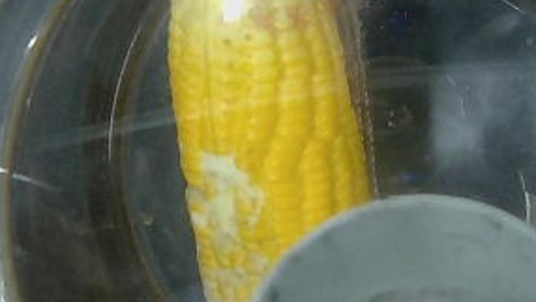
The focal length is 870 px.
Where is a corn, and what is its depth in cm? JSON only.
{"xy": [257, 75], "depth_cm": 20.4}
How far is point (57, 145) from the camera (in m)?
0.220
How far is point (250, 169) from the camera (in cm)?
21.0
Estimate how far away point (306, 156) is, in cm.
21.1
